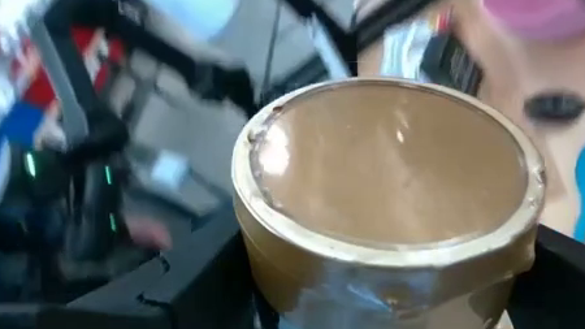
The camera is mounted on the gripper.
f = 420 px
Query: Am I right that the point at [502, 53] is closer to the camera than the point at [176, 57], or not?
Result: yep
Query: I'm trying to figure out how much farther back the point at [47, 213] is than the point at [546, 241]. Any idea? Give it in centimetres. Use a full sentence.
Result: The camera's distance to the point at [47, 213] is greater than its distance to the point at [546, 241] by 46.4 centimeters.
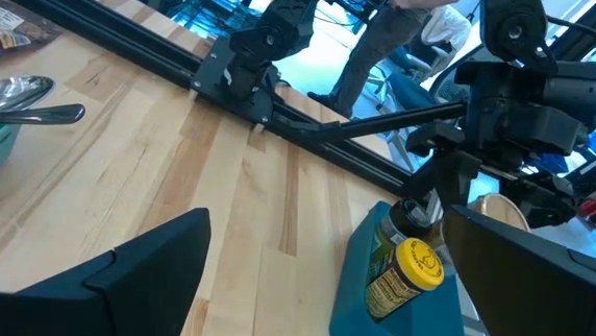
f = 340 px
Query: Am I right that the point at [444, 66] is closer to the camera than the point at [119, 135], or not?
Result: nope
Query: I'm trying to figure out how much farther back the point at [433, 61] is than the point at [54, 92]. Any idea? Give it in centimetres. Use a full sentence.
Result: The camera's distance to the point at [433, 61] is greater than its distance to the point at [54, 92] by 269.0 centimeters.
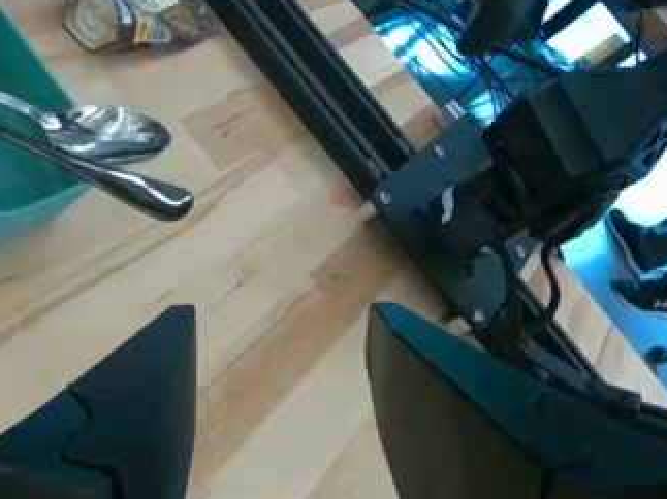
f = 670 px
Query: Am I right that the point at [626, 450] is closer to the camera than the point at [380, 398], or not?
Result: yep
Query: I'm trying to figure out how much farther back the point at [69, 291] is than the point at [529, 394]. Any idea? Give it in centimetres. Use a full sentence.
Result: The camera's distance to the point at [69, 291] is greater than its distance to the point at [529, 394] by 24.3 centimeters.
